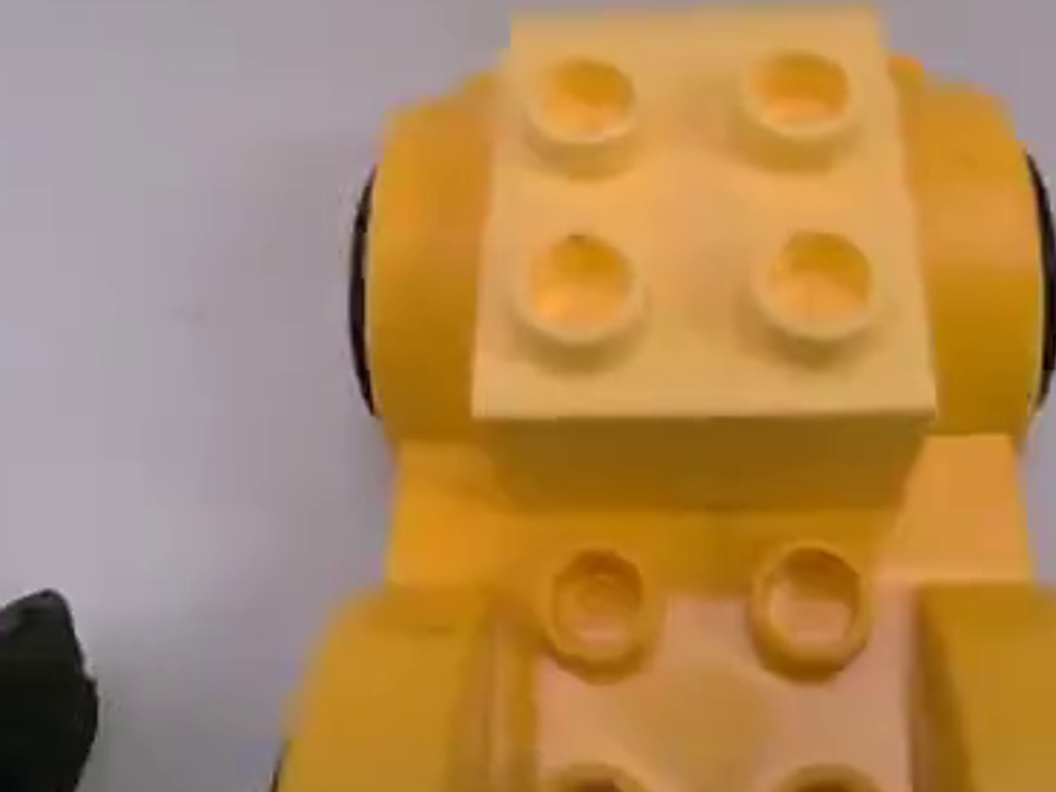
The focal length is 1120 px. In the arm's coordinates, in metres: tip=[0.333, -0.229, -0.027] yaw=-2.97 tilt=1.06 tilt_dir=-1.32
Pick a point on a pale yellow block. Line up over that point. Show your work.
Pale yellow block: pixel (704, 219)
Where the gripper would land: (632, 649)
Error right in the image ≈ 0.008 m
Error up in the image ≈ 0.025 m
Image right, in the arm's axes = (cos(yaw), sin(yaw)) = (cos(-2.97), sin(-2.97)) = (-0.985, -0.171)
Image up, in the arm's axes = (-sin(yaw), cos(yaw)) = (0.171, -0.985)
Move = error right × image right + error up × image up = 0.008 × (-0.985, -0.171) + 0.025 × (0.171, -0.985) = (-0.004, -0.026) m
Goal = tip + move = (0.333, -0.229) + (-0.004, -0.026) = (0.329, -0.255) m
Length of the move = √((-0.004)² + (-0.026)²) = 0.026 m
Already lined up (within 0.02 m)? 0.026 ≥ 0.02, so no
